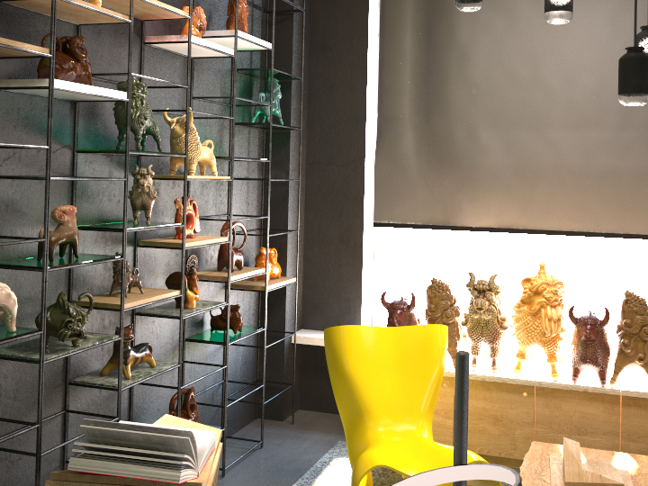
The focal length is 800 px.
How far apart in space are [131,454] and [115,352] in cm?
80

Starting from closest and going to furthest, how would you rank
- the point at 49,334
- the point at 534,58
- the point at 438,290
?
the point at 49,334
the point at 438,290
the point at 534,58

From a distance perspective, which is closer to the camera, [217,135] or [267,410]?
[217,135]

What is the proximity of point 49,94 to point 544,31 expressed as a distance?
329 centimetres

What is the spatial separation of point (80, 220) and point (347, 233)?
232cm

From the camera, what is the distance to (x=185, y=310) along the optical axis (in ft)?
13.4

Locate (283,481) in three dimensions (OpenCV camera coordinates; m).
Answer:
(-0.22, 1.27, 4.43)

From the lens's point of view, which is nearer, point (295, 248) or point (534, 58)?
point (534, 58)

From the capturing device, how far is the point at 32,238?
2.96 m

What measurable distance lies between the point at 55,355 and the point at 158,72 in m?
1.64

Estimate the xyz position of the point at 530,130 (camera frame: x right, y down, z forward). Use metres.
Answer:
(1.33, -0.72, 5.05)

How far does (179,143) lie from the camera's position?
397 cm

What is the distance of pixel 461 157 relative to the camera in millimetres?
5177

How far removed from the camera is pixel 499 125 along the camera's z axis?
5.10m

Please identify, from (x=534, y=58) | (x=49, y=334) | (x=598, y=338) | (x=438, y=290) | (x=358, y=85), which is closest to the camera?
(x=49, y=334)

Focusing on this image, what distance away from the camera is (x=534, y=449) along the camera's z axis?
408 cm

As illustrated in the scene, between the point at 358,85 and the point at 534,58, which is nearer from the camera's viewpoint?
the point at 534,58

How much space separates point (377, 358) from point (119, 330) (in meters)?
1.30

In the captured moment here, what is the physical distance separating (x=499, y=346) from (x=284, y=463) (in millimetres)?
1396

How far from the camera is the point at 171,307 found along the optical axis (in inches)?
165

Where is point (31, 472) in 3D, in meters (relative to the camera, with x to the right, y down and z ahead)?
(-1.19, 0.93, 3.40)

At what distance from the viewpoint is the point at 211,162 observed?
4213mm

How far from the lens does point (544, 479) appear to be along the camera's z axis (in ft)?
12.1
